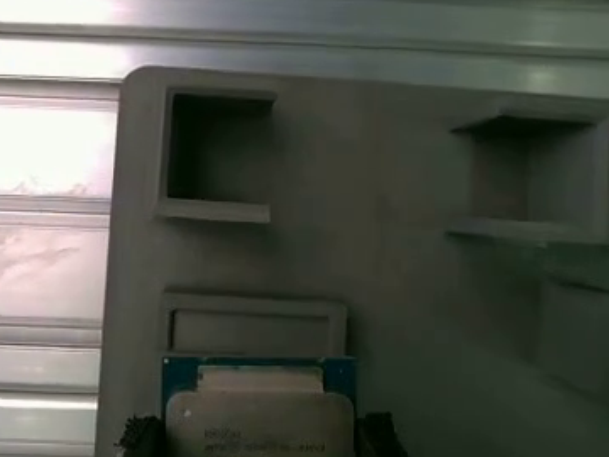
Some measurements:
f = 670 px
Measured from the camera, the closer of the cpu seen at (x=256, y=456) and the point at (x=401, y=95) is the cpu seen at (x=256, y=456).
The depth of the point at (x=186, y=227) is 0.213 m.
Seen from the camera, the point at (x=530, y=26) lies at a depth of 0.235 m.
Measured point to point, the point at (x=401, y=95) and the cpu seen at (x=256, y=456) are 0.124 m apart.
The distance from the camera to the point at (x=171, y=285) is 0.213 m.
